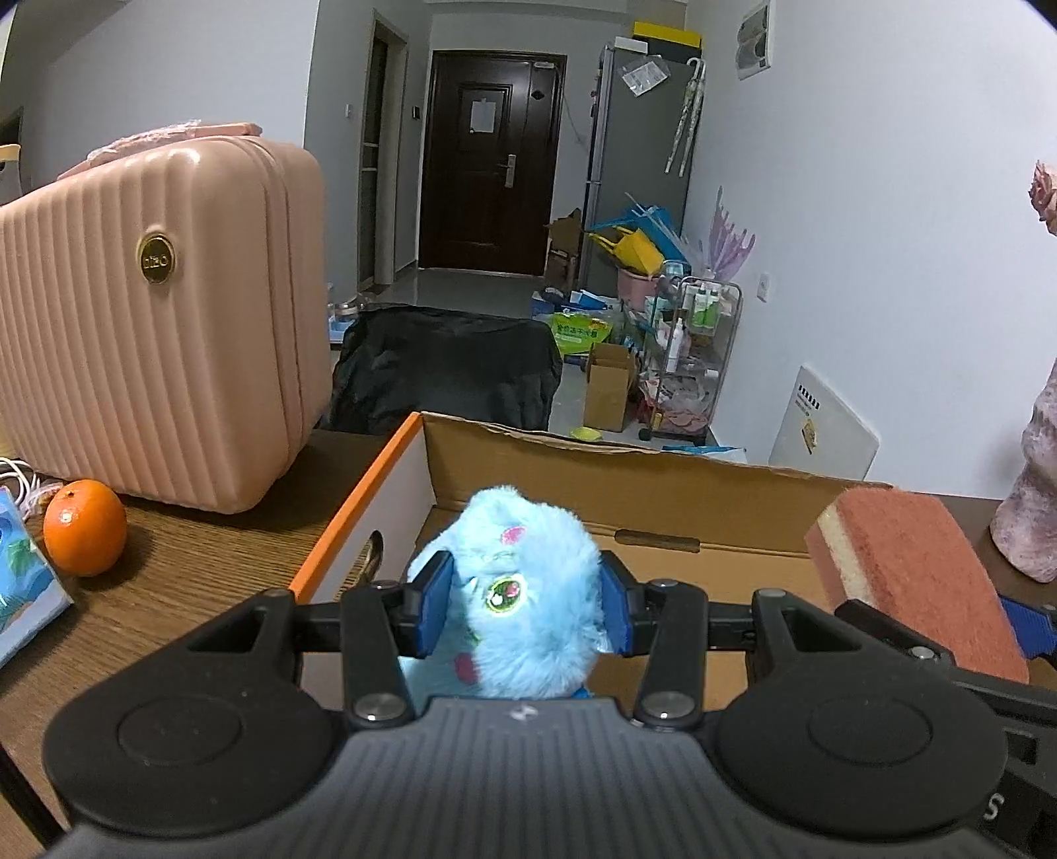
camera to the pink ribbed suitcase at (166, 344) distance pls
20.9 cm
How much distance lies between the cardboard box at (611, 365) and the fluffy blue plush toy at (522, 628), point to point?
187.6 cm
Let's figure out how wide the cardboard box at (611, 365) is.
16.9 cm
I want the one farther from the camera, the cardboard box at (611, 365) or the fluffy blue plush toy at (522, 628).
The cardboard box
